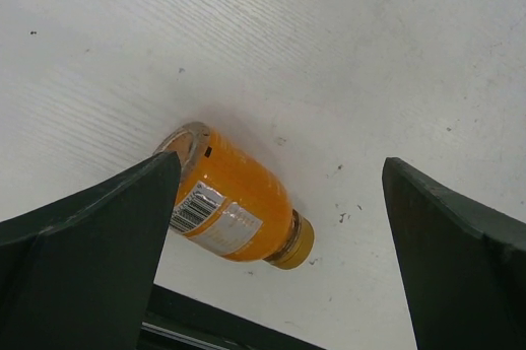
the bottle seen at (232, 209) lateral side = left
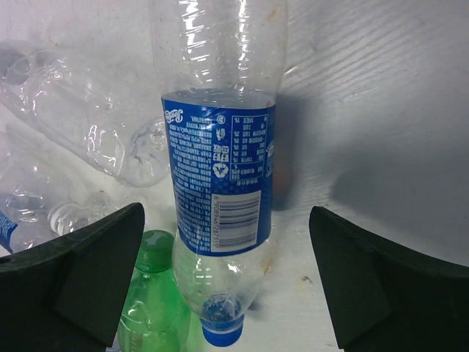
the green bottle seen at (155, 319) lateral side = left
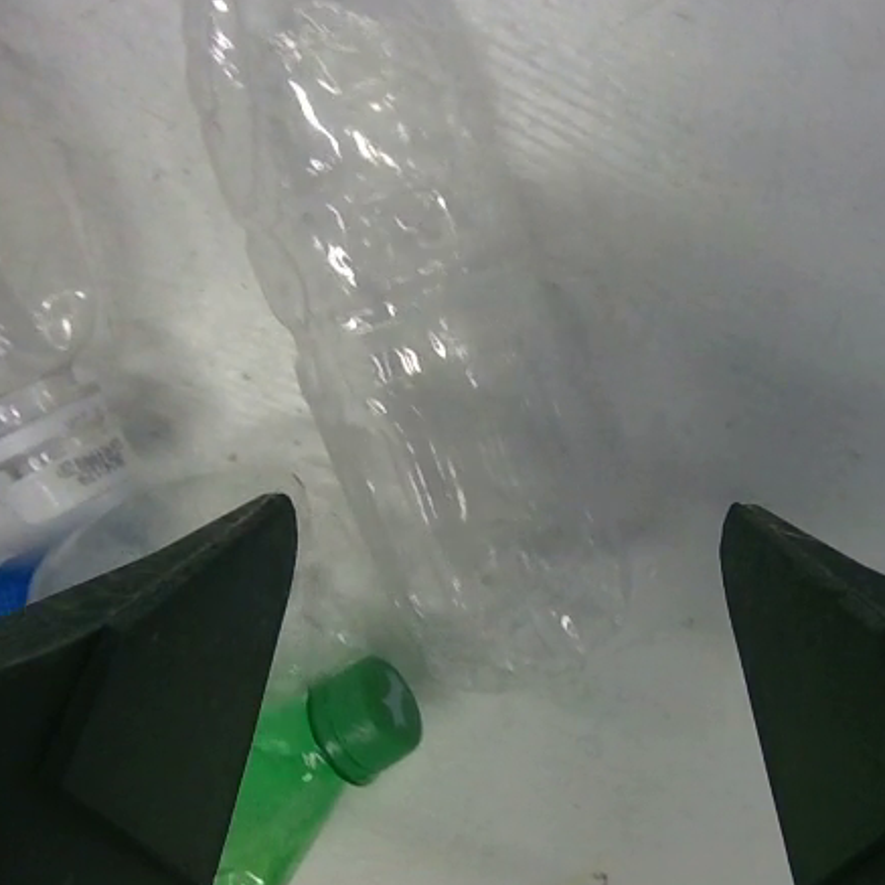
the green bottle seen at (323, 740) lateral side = left
